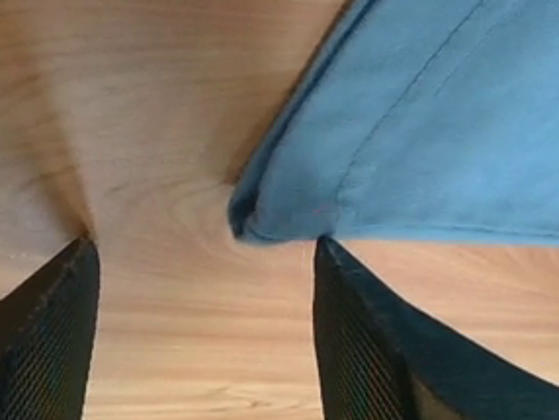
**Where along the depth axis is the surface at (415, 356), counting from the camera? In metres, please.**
Somewhere near 0.093 m.

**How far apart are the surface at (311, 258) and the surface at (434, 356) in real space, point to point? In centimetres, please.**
It's about 8.2 cm.

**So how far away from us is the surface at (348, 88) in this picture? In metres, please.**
It's about 0.129 m away.

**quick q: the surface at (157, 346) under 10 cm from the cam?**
No

